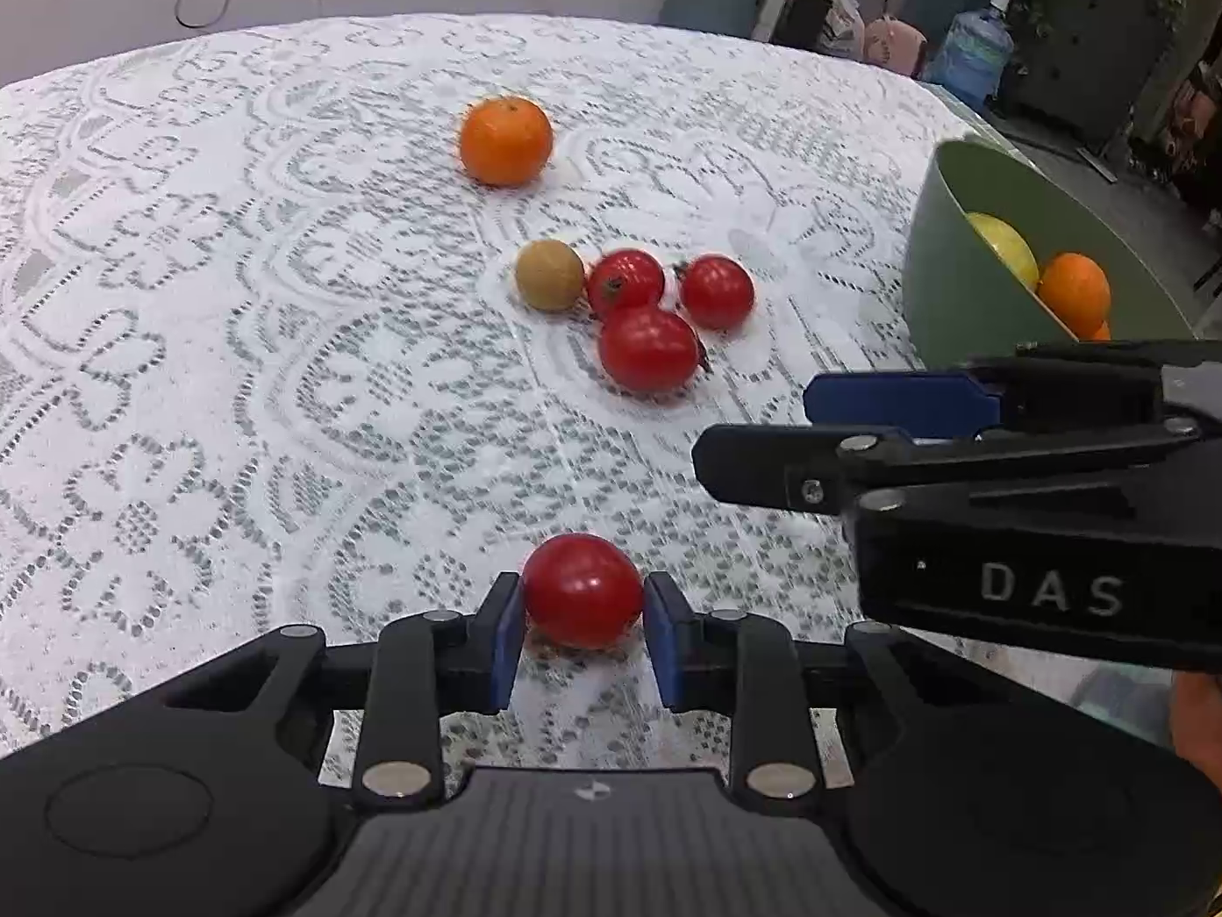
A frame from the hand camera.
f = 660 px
The width across the small brown fruit works out to 2.6 centimeters.
The nearer to the camera, of the small brown fruit and the red tomato, is the red tomato.
Between the orange and the green bowl, the nearer to the camera turns out to be the green bowl.
